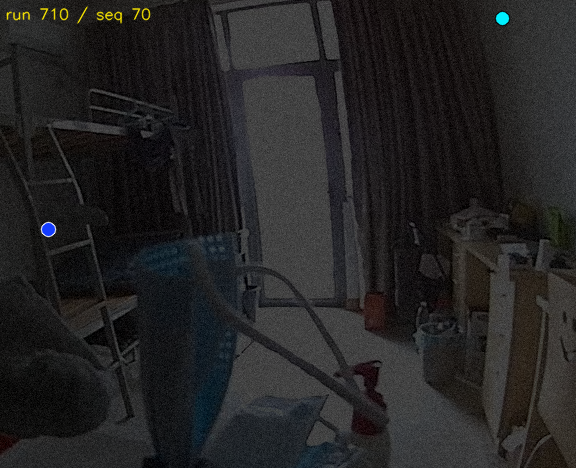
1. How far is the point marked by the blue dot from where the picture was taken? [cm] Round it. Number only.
201
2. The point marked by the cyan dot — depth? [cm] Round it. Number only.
284
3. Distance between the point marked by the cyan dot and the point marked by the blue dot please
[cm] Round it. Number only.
312
